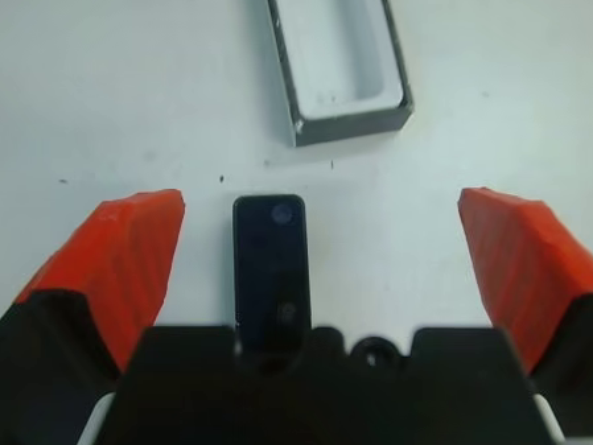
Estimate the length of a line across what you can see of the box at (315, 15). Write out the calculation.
Actual size ≈ 4.8 cm
Opposite edges: (272, 24), (387, 2)
Apparent size = √((387 − 272)² + (24 − 2)²) = 117 px
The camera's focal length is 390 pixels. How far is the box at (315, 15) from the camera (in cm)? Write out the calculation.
Depth = focal length × actual size / apparent size = 390 × 4.8 / 117 = 16.0 cm
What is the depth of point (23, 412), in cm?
6.2
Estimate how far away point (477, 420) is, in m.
0.05
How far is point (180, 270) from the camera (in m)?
0.15
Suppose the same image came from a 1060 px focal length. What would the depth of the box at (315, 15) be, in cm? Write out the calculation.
Depth = focal length × actual size / apparent size = 1060 × 4.8 / 117 = 43.5 cm
